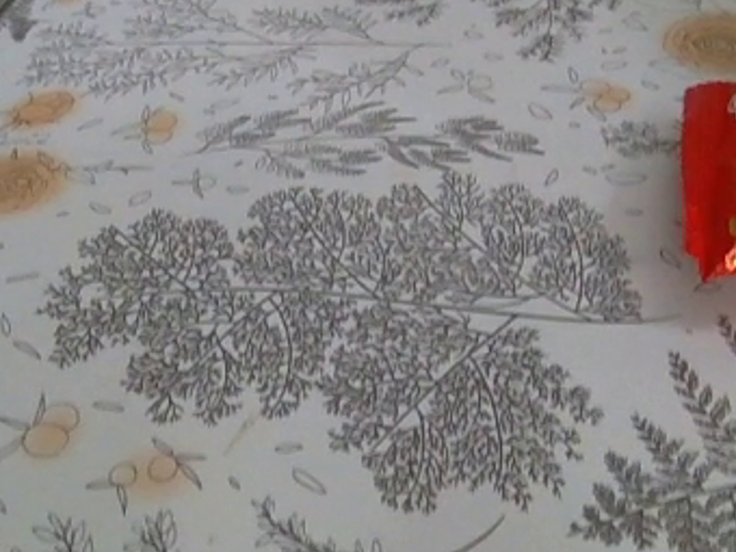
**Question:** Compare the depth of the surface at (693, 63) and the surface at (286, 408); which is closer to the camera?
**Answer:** surface at (286, 408)

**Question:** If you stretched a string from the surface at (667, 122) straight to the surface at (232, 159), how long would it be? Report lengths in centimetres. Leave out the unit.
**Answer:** 13.6

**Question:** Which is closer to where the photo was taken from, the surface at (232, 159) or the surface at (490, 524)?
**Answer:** surface at (490, 524)

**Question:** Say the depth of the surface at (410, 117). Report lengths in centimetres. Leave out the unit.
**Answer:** 27.3

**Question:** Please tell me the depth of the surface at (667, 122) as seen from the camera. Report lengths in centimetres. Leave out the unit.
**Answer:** 26.6

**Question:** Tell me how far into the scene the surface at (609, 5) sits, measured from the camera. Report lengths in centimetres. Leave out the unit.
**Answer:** 31.4

